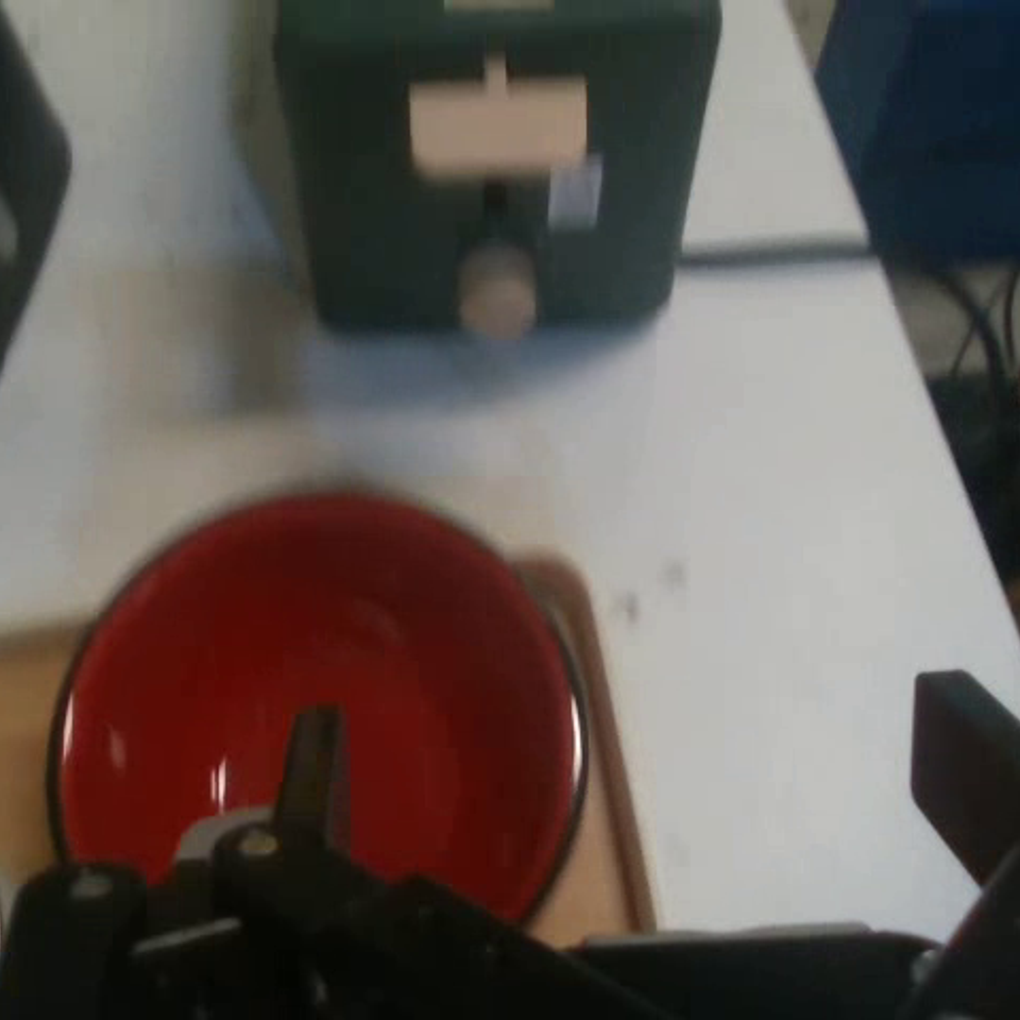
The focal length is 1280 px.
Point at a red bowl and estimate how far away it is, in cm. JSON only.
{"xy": [358, 604], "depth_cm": 42.0}
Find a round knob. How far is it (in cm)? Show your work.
Location: (496, 270)
Endpoints: (498, 243), (498, 338)
Apparent size = 338 - 243 = 95 px
Actual size ≈ 3.5 cm
Depth = focal length · actual size / apparent size = 1280 · 3.5 / 95 = 47.2 cm
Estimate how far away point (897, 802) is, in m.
0.415
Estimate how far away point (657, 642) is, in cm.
44.2
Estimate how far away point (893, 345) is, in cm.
48.6
